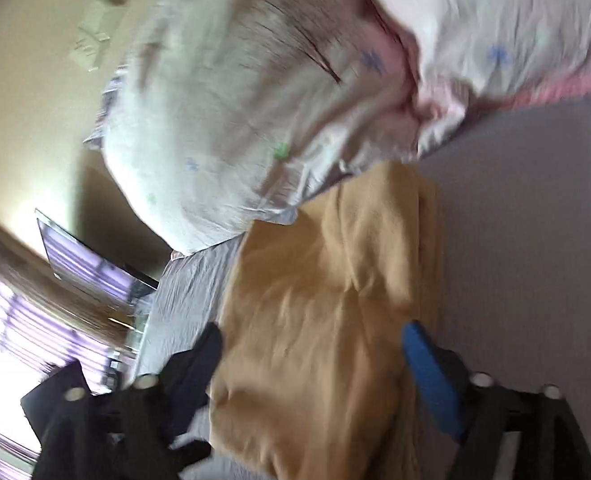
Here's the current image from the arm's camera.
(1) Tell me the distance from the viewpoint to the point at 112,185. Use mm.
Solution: 705 mm
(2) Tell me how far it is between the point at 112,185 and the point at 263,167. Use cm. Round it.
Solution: 67 cm
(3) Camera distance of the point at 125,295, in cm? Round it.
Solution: 236 cm
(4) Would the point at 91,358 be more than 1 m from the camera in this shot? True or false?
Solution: true
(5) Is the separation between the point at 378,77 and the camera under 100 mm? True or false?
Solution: false
